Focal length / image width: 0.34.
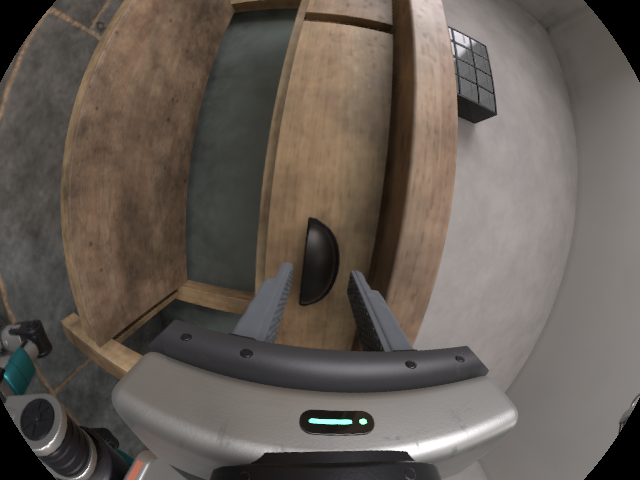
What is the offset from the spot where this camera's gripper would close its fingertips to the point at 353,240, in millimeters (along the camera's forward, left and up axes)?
(26, -36, 37)

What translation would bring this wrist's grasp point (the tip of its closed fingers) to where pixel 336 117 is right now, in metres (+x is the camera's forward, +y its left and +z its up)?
(-0.001, -0.017, 0.168)

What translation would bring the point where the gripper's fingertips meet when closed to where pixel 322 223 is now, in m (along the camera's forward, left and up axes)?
(0.020, -0.002, 0.054)

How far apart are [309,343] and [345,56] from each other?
0.360 m

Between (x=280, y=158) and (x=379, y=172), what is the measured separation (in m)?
0.106

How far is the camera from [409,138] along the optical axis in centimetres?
16.2

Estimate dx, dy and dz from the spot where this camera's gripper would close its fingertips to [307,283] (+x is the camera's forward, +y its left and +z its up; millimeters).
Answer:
(7, 13, -6)

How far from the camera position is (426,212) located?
0.169 meters

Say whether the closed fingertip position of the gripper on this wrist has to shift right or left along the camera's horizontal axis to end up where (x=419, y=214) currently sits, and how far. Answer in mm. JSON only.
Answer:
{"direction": "right", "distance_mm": 85}

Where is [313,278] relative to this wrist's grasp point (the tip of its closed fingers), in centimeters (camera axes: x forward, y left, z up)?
(0.6, 0.7, -0.1)

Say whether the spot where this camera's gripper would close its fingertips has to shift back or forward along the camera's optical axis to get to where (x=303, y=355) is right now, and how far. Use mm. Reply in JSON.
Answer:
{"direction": "back", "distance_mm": 138}

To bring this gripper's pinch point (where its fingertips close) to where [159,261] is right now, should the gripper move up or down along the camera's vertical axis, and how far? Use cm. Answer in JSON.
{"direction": "down", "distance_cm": 3.6}

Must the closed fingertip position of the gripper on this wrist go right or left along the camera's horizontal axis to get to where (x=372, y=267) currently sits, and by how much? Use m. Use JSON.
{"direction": "right", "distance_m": 0.060}

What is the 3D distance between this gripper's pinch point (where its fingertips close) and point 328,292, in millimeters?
43

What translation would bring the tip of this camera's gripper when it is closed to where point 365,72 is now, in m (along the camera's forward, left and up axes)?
(-0.013, -0.052, 0.231)

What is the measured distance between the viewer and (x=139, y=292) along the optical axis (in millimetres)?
480

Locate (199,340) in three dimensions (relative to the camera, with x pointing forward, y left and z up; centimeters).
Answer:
(6.3, 4.3, -3.6)

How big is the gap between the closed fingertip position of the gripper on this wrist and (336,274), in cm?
3.6

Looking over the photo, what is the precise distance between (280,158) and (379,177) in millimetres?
107

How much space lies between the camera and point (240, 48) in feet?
2.077
